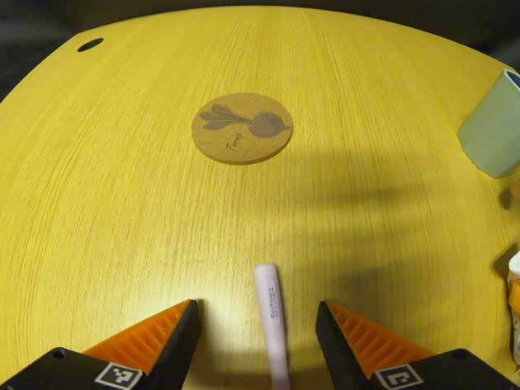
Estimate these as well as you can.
From what you can see, is the round cork coaster at <242, 127> narrow enough to fit between fingers opened to 100mm? Answer: Yes.
The round cork coaster at <242, 127> doesn't move. Which direction in the frame, up or down, does the pale pink toothbrush at <275, 331> have to travel to reach it? Answer: Up.
If the gripper picked up the pale pink toothbrush at <275, 331>, would it bring it closer to the camera or farther from the camera to place it at the round cork coaster at <242, 127>? Answer: Farther.
